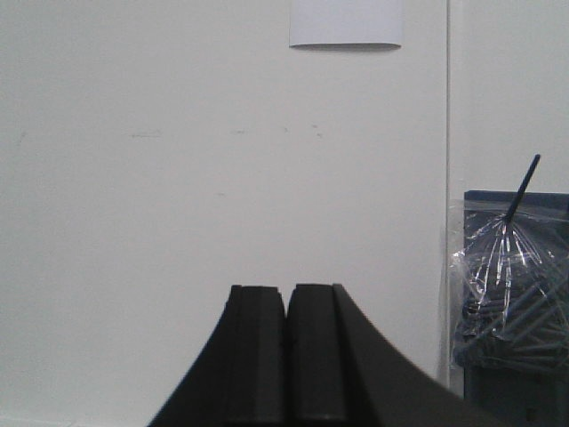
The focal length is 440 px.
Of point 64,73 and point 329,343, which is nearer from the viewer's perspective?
point 329,343

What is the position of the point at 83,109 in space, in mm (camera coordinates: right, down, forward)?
(-380, -169, 842)

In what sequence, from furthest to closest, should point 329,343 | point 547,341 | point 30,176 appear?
point 30,176 > point 547,341 > point 329,343

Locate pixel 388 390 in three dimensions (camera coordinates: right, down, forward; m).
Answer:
(0.017, 0.030, 0.070)

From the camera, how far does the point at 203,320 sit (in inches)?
30.54

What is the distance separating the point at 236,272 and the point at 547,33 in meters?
0.701

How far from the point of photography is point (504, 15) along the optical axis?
2.638ft

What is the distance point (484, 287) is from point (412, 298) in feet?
0.403

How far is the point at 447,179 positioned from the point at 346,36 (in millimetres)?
317

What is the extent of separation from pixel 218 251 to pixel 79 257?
0.835 ft

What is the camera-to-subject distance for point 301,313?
97 mm

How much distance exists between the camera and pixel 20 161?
840 mm

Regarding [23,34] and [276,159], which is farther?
[23,34]

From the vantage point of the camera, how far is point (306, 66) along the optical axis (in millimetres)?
820

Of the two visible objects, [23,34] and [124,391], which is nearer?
[124,391]

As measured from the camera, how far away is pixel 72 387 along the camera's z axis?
0.781 meters

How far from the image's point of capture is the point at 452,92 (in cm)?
79.4

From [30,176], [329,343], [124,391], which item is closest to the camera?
[329,343]

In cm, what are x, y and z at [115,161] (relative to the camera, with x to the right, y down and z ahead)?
(-31.4, -7.0, 82.5)

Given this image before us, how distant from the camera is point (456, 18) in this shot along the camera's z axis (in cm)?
80.9

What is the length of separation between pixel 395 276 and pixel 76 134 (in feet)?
2.096

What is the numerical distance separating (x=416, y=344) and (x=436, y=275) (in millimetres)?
121

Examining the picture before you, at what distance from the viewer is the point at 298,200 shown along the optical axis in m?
0.792
